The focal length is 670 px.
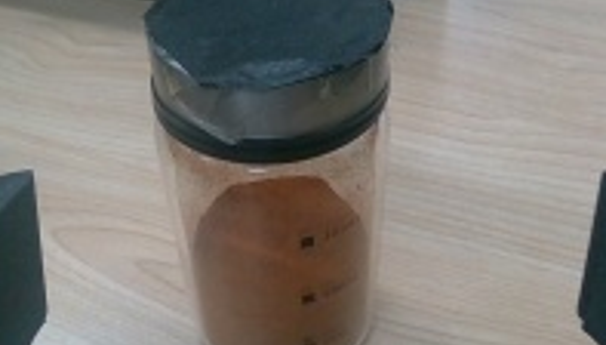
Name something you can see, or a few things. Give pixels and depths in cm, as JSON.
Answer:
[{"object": "upright black-lidded jar", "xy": [266, 167], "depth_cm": 15.8}]

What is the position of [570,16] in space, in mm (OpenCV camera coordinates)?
(152, -89, 391)

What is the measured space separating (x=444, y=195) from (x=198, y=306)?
0.398 feet

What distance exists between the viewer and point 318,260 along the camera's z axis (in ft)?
0.590

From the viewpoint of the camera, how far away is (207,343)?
0.724ft

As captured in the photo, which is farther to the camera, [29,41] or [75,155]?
[29,41]

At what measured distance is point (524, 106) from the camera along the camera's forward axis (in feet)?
1.079

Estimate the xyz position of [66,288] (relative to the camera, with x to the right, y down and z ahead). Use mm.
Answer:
(-90, 44, 249)

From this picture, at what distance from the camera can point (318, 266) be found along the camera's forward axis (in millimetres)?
181

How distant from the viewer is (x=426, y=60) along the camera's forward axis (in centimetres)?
36.4

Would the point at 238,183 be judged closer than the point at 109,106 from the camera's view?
Yes

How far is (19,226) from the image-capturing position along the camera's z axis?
0.284 ft

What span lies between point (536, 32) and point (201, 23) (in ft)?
0.893

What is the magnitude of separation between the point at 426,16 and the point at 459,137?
114mm

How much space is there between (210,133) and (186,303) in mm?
107

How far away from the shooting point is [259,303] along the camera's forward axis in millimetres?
189

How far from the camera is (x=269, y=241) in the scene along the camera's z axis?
173 millimetres

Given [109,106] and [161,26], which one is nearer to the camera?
[161,26]
